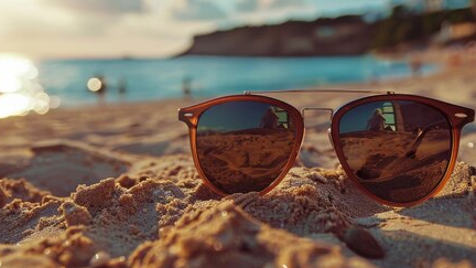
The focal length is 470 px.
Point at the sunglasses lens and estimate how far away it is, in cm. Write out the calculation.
Location: (397, 148)
Edges: (339, 127), (447, 165)
Span in pixels = sqrt((447 - 339)^2 + (165 - 127)^2) = 114 px
True span ≈ 5.7 cm
Distance = focal length * true span / span in pixels = 470 * 5.7 / 114 = 23.5 cm
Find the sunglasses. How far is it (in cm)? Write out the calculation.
Location: (357, 136)
Edges: (190, 138), (456, 145)
Span in pixels = sqrt((456 - 190)^2 + (145 - 138)^2) = 266 px
True span ≈ 13.7 cm
Distance = focal length * true span / span in pixels = 470 * 13.7 / 266 = 24.2 cm
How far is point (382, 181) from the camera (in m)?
0.232
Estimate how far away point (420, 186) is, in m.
0.226
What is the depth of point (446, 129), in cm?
23.2
